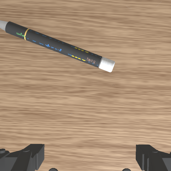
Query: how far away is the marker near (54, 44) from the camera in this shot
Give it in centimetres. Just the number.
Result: 20.8
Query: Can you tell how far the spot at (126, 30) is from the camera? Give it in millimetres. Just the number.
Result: 214
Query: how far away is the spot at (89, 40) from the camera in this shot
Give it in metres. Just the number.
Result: 0.217
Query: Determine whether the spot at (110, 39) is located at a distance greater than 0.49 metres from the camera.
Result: no
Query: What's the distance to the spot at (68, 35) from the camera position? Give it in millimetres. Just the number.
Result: 219
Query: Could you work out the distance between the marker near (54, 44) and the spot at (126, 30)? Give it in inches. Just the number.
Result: 2.9
